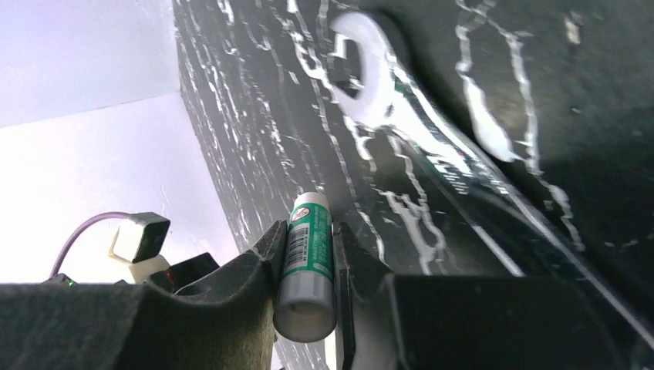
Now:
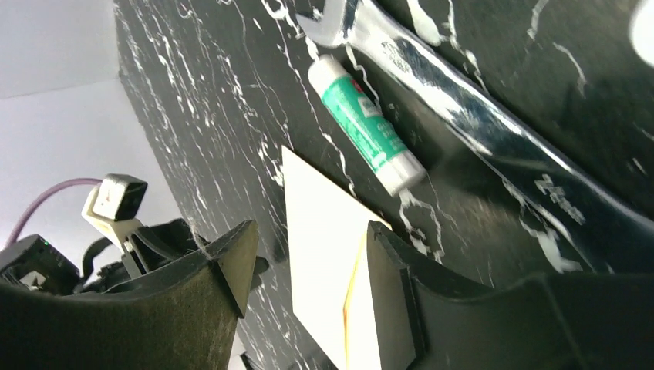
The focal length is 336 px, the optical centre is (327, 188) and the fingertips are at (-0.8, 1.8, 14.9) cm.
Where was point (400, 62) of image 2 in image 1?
[454, 175]
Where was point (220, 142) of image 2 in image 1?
[261, 178]
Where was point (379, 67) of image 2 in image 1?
[426, 164]
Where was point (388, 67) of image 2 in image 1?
[438, 169]
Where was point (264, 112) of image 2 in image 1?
[299, 166]
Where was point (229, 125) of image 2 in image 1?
[268, 166]
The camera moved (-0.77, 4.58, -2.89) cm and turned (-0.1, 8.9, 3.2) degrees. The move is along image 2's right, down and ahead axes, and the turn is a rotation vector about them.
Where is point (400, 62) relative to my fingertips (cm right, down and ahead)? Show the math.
In image 1: (454, 175)
Lens distortion: small
With the camera's turn undone = (454, 175) rotated by (0.1, -8.9, -3.2) degrees = (396, 170)
Parallax in y = 170 - 62 = 108 px
Pixels from centre = 170 - 188 = -18 px
Depth = (focal length * move down - pixels from centre * move ahead) / parallax = (336 * 4.58 - (-18) * (-2.89)) / 108 = (1538.88 - 52.02) / 108 = 1486.86 / 108 = 13.8 cm
Right of the camera = (x - centre x) * depth / focal length = (400 - 327) * 13.8 / 336 = 3.0 cm
Down from the camera = (y - centre y) * depth / focal length = (62 - 188) * 13.8 / 336 = -5.2 cm
Offset = (right, down, depth) - fingertips = (3.0, -5.2, 13.8) - (-0.8, 1.8, 14.9) = (3.8, -7.0, -1.1) cm
Between the fingers? no
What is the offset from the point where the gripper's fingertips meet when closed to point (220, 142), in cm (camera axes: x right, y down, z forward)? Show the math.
In image 1: (261, 178)
Lens distortion: small
With the camera's turn undone = (261, 178) rotated by (0.1, -8.9, -3.2) degrees = (204, 182)
Parallax in y = 182 - 142 = 40 px
Pixels from centre = 182 - 188 = -6 px
Depth = (focal length * move down - pixels from centre * move ahead) / parallax = (336 * 4.58 - (-6) * (-2.89)) / 40 = (1538.88 - 17.34) / 40 = 1521.54 / 40 = 38.0 cm
Right of the camera = (x - centre x) * depth / focal length = (220 - 327) * 38.0 / 336 = -12.1 cm
Down from the camera = (y - centre y) * depth / focal length = (142 - 188) * 38.0 / 336 = -5.2 cm
Offset = (right, down, depth) - fingertips = (-12.1, -5.2, 38.0) - (-0.8, 1.8, 14.9) = (-11.3, -7.0, 23.1) cm
Between the fingers? no
